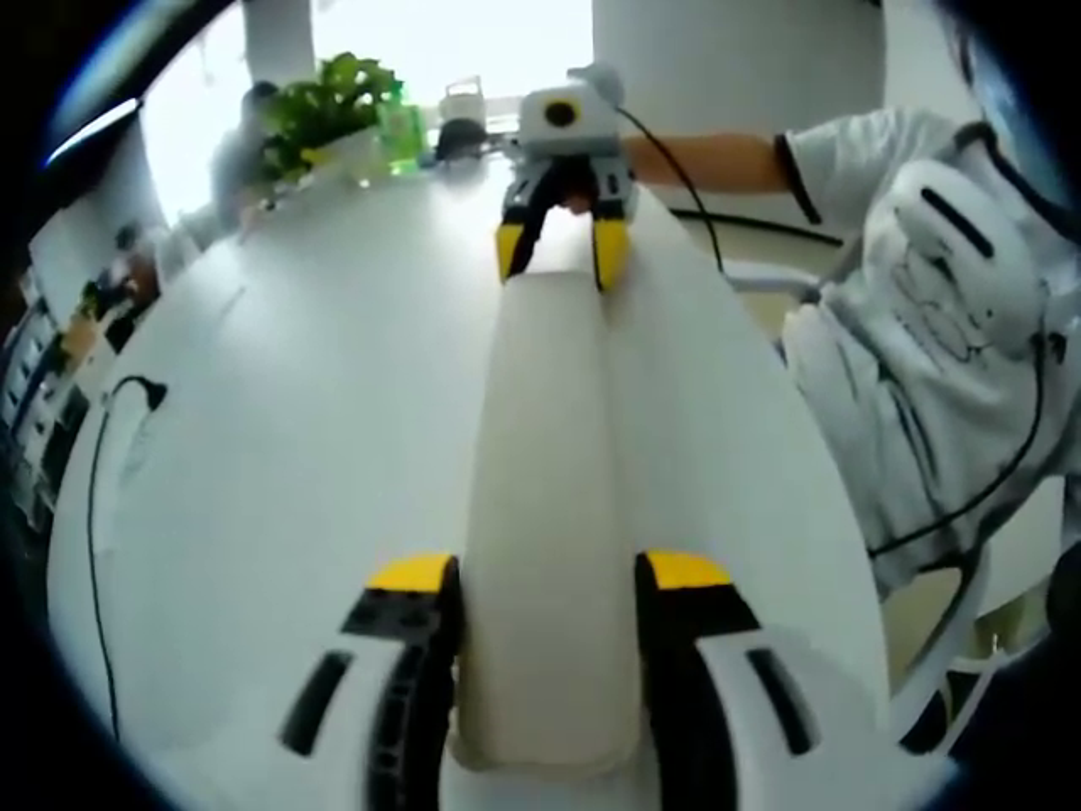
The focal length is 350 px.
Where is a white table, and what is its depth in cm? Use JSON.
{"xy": [304, 440], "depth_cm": 17.4}
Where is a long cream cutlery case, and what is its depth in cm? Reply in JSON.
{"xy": [549, 507], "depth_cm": 11.2}
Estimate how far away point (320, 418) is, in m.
0.185
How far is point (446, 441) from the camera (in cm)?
17.2
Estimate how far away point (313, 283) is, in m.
0.301
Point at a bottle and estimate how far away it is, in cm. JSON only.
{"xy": [401, 136], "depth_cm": 55.3}
